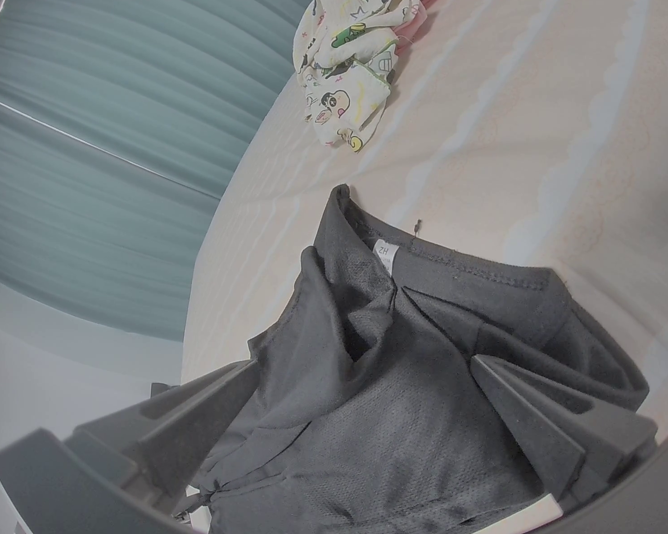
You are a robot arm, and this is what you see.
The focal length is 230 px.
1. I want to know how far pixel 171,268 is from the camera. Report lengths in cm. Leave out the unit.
168.7
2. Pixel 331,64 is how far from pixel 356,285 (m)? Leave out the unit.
0.260
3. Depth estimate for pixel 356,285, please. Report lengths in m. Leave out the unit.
0.142
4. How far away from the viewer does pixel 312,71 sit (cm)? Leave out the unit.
27.3
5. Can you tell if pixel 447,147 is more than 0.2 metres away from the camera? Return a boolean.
false
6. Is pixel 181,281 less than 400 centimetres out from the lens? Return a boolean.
true
